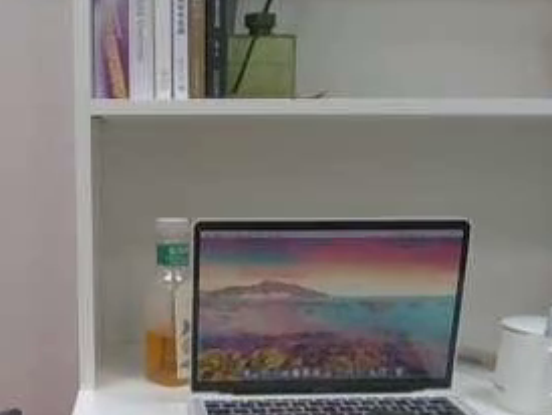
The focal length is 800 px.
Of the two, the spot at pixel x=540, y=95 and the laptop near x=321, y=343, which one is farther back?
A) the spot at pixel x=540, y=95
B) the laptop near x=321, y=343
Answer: A
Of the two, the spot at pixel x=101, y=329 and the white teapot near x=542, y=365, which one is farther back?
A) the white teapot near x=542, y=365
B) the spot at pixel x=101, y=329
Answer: B
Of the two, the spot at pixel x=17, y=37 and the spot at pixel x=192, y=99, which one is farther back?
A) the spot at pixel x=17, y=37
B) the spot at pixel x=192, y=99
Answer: A
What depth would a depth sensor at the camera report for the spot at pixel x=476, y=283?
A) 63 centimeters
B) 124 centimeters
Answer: B
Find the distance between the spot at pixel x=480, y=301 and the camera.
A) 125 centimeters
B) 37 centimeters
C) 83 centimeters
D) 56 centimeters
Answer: A
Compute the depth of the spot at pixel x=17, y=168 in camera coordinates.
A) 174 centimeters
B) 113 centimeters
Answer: B
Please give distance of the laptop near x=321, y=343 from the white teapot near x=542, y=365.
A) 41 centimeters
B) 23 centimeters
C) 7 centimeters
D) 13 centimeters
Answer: B
